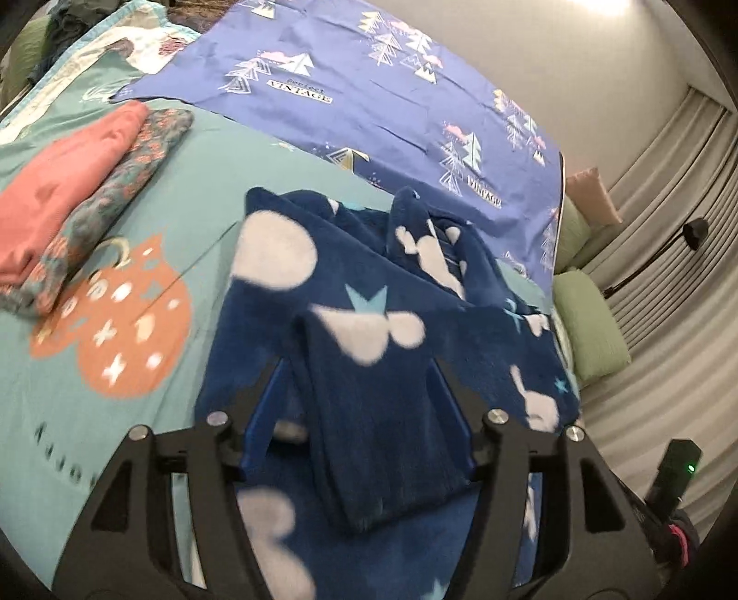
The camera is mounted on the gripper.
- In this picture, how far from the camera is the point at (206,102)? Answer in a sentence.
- From the viewpoint of this photo, the point at (206,102) is 0.411 m away.
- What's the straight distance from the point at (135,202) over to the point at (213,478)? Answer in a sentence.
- The direct distance between the point at (135,202) and the point at (213,478) works out to 0.275 m.
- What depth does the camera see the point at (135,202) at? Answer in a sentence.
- The point at (135,202) appears at a camera distance of 0.208 m.
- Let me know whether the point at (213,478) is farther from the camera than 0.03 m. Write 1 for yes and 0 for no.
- 1
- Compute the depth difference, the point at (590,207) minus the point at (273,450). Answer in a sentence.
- The point at (590,207) is farther from the camera than the point at (273,450) by 0.916 m.
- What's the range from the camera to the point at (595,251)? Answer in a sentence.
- The camera's distance to the point at (595,251) comes out to 1.153 m.
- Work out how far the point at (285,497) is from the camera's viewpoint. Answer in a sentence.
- The camera sees the point at (285,497) at a depth of 0.097 m.
